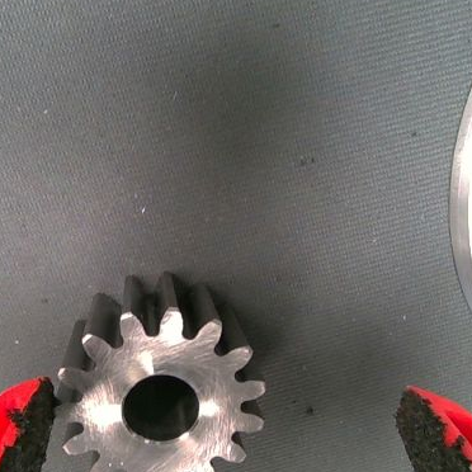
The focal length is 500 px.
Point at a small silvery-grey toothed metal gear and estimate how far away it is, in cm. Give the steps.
Position in the image: (152, 368)
Endpoints: (66, 388), (259, 381)
Size in pixels = √((259 - 66)² + (388 - 381)²) = 193 px
Real size ≈ 3.7 cm
Depth = focal length · real size / size in pixels = 500 · 3.7 / 193 = 9.6 cm
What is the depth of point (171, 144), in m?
0.106
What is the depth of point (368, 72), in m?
0.105
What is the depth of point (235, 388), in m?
0.095
